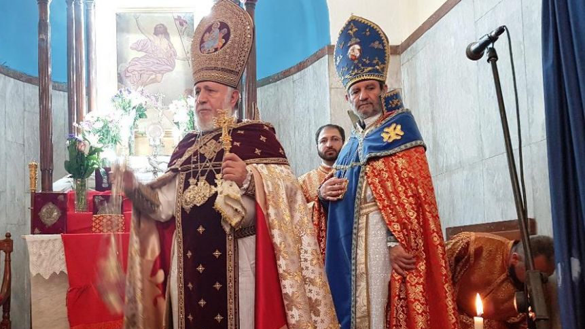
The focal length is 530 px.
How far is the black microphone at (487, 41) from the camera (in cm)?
243.9
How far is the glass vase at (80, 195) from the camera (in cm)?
463.3
